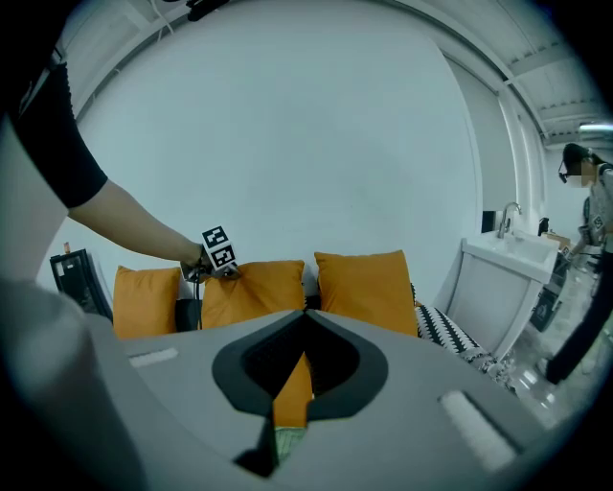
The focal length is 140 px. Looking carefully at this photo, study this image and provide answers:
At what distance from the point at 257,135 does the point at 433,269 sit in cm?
101.4

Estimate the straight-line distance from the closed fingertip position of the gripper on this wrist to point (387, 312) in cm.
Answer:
41.6

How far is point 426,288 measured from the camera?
0.622m

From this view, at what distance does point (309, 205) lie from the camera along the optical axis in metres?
0.529

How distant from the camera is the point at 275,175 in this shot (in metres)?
0.503

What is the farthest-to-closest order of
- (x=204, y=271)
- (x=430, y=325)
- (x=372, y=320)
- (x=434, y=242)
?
(x=434, y=242)
(x=430, y=325)
(x=372, y=320)
(x=204, y=271)

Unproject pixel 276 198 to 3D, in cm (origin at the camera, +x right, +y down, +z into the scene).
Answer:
(-11.6, -15.3, 52.1)

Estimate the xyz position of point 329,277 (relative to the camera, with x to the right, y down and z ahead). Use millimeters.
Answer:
(66, 115, 434)

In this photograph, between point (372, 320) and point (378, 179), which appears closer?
point (372, 320)

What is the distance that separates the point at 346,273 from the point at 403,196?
0.414m

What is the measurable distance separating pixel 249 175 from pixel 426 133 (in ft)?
2.654

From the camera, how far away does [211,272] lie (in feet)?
1.069

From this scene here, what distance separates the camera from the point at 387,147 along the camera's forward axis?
484 millimetres

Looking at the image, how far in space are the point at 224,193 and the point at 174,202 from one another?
0.878 feet

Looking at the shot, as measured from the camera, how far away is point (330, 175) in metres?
0.508

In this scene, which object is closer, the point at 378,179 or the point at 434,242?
the point at 378,179

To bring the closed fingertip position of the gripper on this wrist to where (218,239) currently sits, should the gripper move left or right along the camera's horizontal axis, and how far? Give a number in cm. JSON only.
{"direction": "left", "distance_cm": 20.0}

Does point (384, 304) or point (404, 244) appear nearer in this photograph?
point (384, 304)

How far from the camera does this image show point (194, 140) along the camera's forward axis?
0.451 metres

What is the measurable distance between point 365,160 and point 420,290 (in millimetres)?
683

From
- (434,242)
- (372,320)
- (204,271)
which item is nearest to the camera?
(204,271)

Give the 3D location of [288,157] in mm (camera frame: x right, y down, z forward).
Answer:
(-69, -303, 490)

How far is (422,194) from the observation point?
20.72 inches

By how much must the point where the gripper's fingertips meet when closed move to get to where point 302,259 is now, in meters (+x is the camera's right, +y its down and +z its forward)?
(-0.014, 0.023, 0.462)

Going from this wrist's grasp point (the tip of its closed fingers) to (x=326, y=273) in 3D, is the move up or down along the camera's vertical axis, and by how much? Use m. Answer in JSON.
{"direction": "down", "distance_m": 0.052}

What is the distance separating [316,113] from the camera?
17.81 inches

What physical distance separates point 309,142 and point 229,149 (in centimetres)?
31.4
